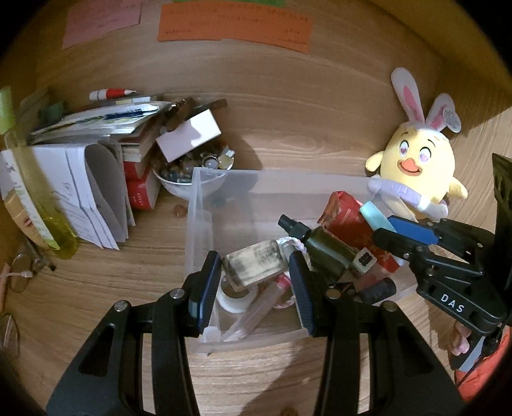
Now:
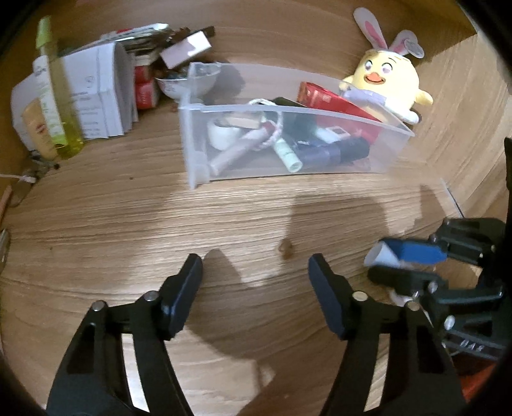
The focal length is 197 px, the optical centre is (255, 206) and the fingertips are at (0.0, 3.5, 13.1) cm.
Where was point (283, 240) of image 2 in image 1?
[289, 406]
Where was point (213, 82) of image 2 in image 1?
[222, 182]
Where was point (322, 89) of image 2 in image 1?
[355, 202]
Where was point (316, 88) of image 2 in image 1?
[349, 204]
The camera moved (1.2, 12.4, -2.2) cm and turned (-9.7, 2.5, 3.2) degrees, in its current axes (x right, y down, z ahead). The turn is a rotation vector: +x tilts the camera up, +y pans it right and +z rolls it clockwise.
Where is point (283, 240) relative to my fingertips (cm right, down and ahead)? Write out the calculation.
Same point in image 1: (289, 406)
Lens distortion: too large to triangulate
Depth by eye ≈ 15.0 cm
Right of the camera = (x - centre x) * depth / focal length = (283 - 255) * 15.0 / 197 = 2.1 cm
Down from the camera = (y - centre y) * depth / focal length = (240 - 206) * 15.0 / 197 = 2.6 cm
From the fingertips = (right, down, depth) - fingertips = (2.1, 2.6, 15.0) - (0.0, 3.5, 13.1) = (2.1, -0.9, 1.9) cm
Would closing now pinch that exact spot? no
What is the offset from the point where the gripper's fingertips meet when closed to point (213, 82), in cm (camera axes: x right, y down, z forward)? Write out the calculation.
Same point in image 1: (222, 182)
Lens distortion: too large to triangulate
Depth by eye ≈ 22.9 cm
Right of the camera ≈ -5.8 cm
Down from the camera ≈ -17.2 cm
From the fingertips = (right, down, depth) - fingertips = (-5.8, -17.2, 22.9) - (0.0, 3.5, 13.1) = (-5.8, -20.7, 9.8) cm
Would closing now pinch that exact spot? no
